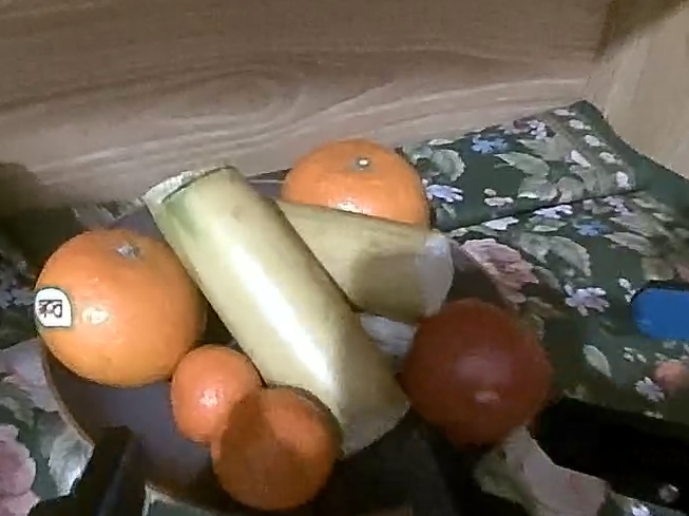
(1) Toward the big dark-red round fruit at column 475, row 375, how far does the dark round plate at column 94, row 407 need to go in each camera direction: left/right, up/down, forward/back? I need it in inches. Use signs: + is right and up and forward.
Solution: [5.0, 0.5, -0.6]
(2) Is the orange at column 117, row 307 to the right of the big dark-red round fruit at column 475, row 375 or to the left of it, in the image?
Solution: left
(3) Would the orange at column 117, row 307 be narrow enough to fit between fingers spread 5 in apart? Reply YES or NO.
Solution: YES.
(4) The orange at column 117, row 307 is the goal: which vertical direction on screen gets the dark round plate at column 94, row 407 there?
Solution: up
